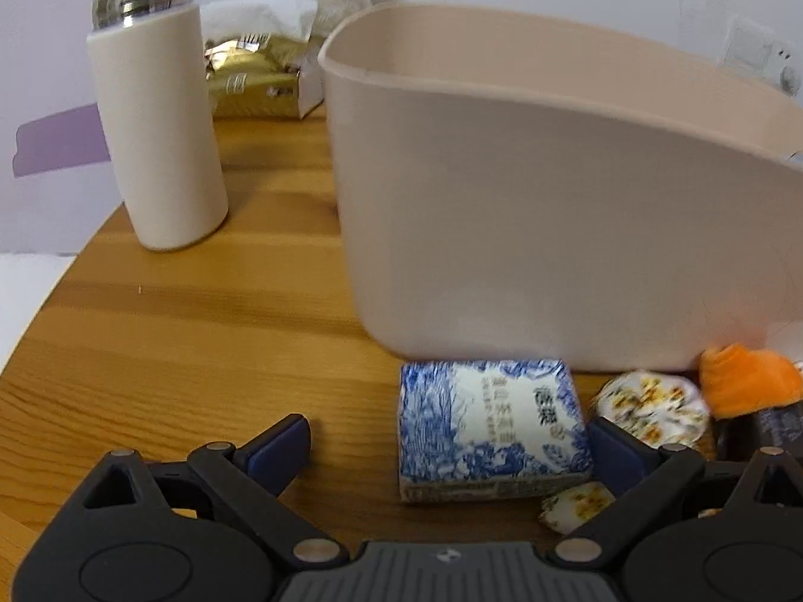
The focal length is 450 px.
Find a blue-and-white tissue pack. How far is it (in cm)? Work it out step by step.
Location: (489, 427)
Edge pixels: (397, 433), (584, 428)
Size in the image = sqrt((584 - 397)^2 + (433 - 428)^2) = 187 px
Actual size: about 6.0 cm
Depth = focal length * actual size / size in the image = 450 * 6.0 / 187 = 14.4 cm
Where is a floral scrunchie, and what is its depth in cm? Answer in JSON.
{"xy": [648, 410], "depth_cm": 15.0}
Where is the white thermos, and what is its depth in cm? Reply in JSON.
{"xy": [158, 128], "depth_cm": 16.7}
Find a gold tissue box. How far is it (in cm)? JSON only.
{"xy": [258, 79], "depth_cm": 32.2}
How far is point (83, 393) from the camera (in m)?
0.146
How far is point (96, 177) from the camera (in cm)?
46.3
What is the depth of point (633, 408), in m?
0.151
